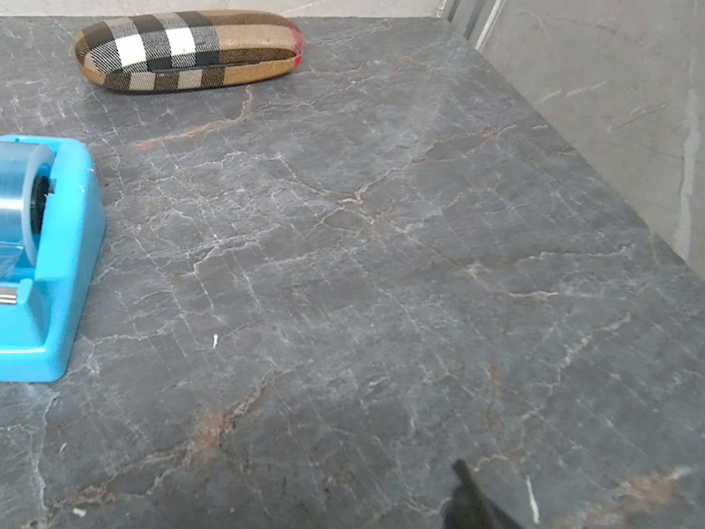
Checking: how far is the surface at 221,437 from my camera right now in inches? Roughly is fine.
about 7 inches

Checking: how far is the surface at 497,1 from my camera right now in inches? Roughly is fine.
about 19 inches

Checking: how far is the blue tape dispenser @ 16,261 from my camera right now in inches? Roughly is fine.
about 6 inches

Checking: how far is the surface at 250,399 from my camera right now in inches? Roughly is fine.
about 8 inches

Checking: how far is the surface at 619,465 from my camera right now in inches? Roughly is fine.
about 9 inches

